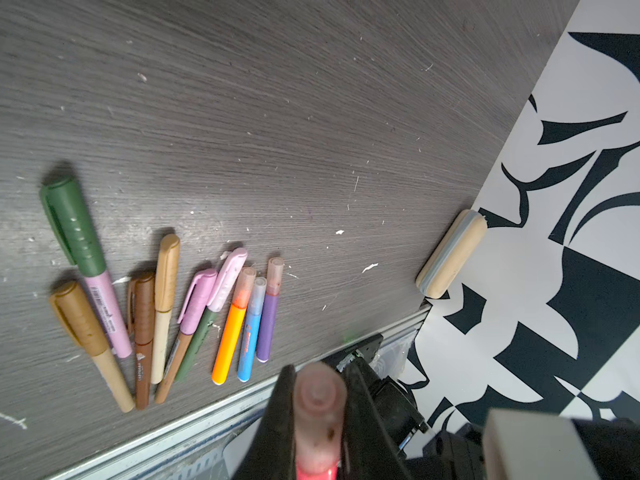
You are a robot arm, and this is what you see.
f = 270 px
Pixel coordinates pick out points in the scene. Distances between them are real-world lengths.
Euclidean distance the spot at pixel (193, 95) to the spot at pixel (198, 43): 2.7 centimetres
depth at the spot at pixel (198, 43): 15.1 centimetres
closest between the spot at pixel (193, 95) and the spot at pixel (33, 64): The spot at pixel (33, 64)
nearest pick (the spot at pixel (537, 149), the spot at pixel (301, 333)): The spot at pixel (301, 333)
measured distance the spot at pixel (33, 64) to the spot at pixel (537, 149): 69.9 centimetres
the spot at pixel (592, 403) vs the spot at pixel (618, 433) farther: The spot at pixel (592, 403)
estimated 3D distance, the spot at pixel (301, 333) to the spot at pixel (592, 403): 54.6 centimetres
